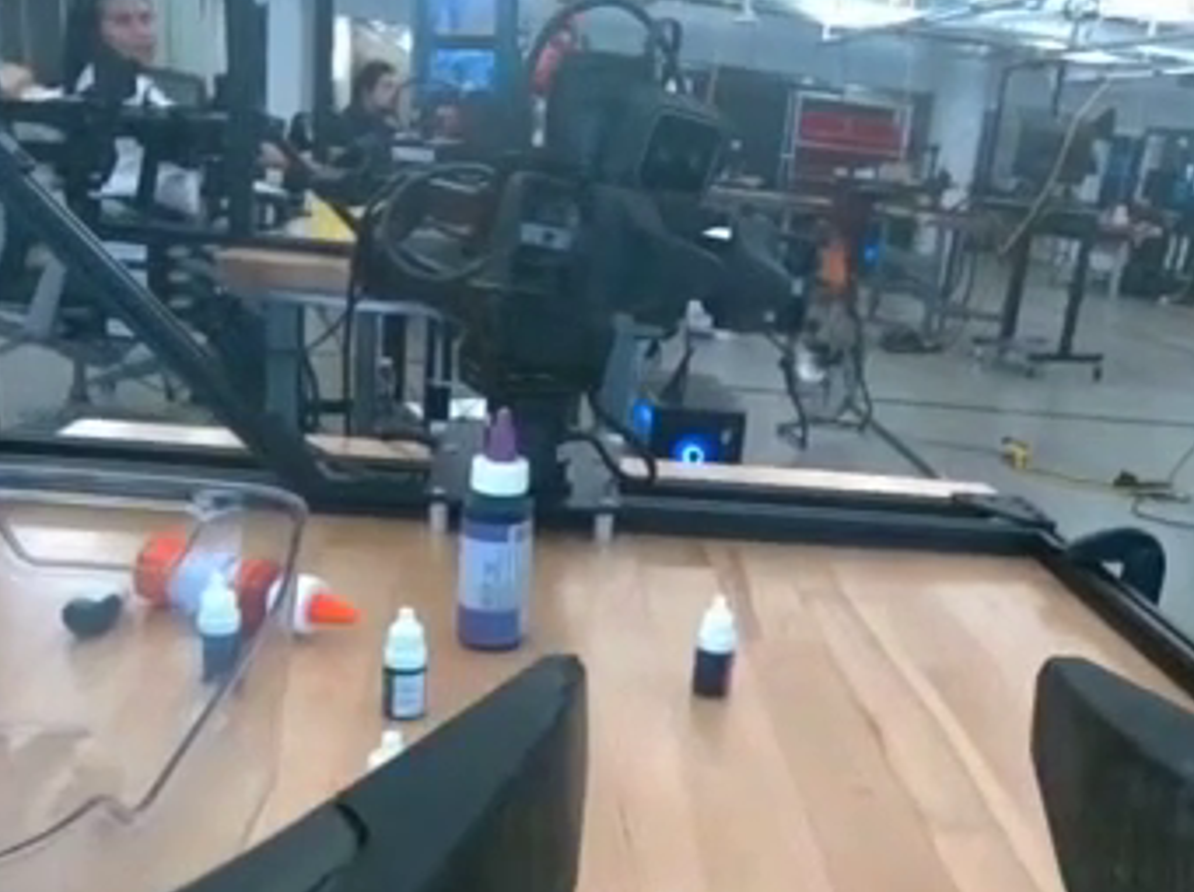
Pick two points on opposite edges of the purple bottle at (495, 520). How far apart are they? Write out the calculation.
Physical size ≈ 11.6 cm
Endpoints: (495, 418), (495, 648)
Size in pixels = 648 - 418 = 230 px
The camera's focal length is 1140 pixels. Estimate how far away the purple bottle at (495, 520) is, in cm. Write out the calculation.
Depth = focal length * physical size / size in pixels = 1140 * 11.6 / 230 = 57.5 cm
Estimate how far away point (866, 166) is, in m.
4.76
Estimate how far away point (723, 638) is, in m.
0.55
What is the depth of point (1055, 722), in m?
0.10
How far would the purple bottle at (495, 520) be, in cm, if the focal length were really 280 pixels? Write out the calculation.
Depth = focal length * physical size / size in pixels = 280 * 11.6 / 230 = 14.1 cm
